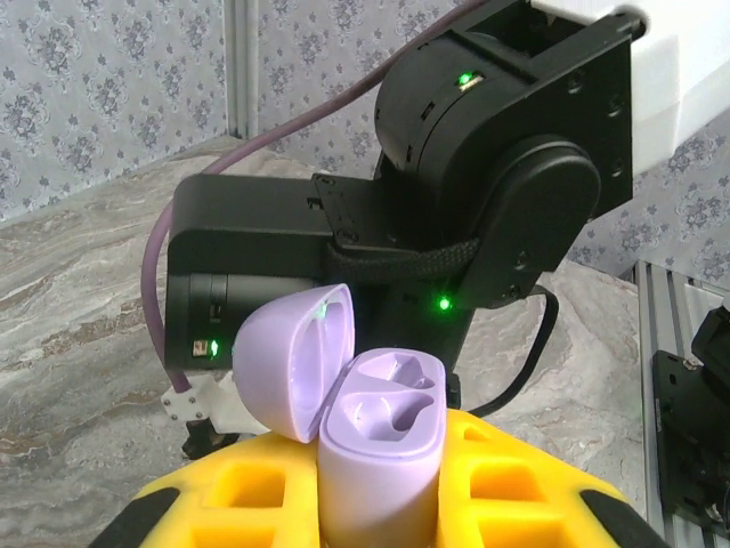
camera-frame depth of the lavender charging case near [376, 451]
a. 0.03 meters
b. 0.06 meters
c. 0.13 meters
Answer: b. 0.06 meters
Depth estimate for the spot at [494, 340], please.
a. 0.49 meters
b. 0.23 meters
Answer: a. 0.49 meters
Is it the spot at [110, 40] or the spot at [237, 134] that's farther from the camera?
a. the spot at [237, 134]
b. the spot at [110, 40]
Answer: a. the spot at [237, 134]
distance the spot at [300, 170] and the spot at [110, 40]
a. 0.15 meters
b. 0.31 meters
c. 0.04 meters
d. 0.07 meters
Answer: b. 0.31 meters
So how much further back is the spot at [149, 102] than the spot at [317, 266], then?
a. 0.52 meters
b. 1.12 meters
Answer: a. 0.52 meters
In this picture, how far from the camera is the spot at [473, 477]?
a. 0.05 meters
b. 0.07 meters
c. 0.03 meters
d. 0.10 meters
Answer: b. 0.07 meters
